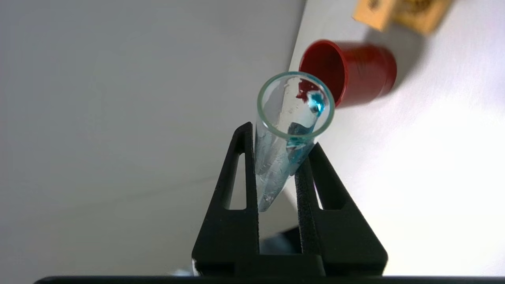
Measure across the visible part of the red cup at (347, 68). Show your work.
True size ≈ 7.2 cm
Edges: (344, 107), (350, 42)
Size in the image = √((350 − 344)² + (107 − 42)²) = 65 px
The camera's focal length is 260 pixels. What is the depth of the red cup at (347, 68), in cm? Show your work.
Depth = focal length × true size ÷ size in the image = 260 × 7.2 ÷ 65 = 28.8 cm
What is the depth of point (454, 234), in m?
0.276
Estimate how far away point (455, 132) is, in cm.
25.8
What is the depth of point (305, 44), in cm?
43.2
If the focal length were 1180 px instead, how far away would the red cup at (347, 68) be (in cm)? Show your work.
Depth = focal length × true size ÷ size in the image = 1180 × 7.2 ÷ 65 = 130.7 cm
